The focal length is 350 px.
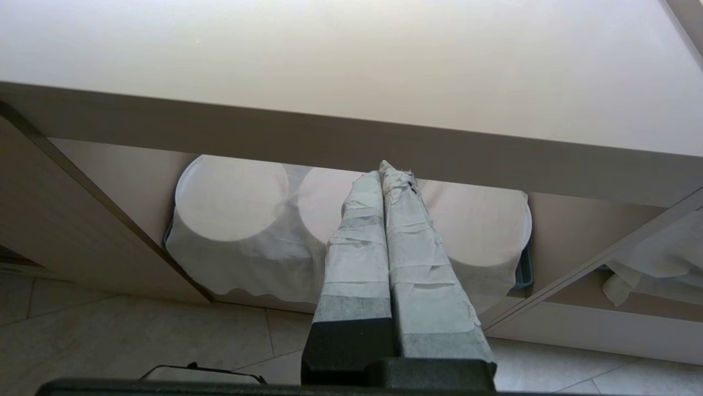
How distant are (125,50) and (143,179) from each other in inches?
14.28

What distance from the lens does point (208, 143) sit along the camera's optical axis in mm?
411

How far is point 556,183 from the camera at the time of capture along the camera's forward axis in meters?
0.40

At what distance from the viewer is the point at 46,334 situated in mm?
1066

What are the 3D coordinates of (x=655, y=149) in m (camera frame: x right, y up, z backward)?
(0.289, 0.049, -0.334)

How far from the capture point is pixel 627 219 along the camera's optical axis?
19.77 inches

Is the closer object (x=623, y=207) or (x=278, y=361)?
(x=623, y=207)

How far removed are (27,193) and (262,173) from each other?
1.342 feet

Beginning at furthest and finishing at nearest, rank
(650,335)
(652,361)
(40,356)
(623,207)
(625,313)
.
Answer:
1. (652,361)
2. (40,356)
3. (650,335)
4. (625,313)
5. (623,207)

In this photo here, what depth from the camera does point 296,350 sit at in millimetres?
1064

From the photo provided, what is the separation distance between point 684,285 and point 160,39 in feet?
3.65

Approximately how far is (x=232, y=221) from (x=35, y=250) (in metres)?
0.50

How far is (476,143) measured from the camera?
1.142ft

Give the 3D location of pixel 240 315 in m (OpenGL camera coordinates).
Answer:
(-0.360, -0.364, -1.110)

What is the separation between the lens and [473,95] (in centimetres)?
35.7

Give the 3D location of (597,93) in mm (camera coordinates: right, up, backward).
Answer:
(259, 113, -370)

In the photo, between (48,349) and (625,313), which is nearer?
(625,313)

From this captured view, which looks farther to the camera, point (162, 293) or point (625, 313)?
point (162, 293)

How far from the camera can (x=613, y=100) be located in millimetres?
365

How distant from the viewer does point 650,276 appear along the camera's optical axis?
2.551 ft

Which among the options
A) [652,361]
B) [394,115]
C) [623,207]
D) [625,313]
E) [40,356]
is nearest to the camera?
[394,115]

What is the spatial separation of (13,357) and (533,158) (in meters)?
1.46

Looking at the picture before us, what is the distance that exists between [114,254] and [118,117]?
550 mm
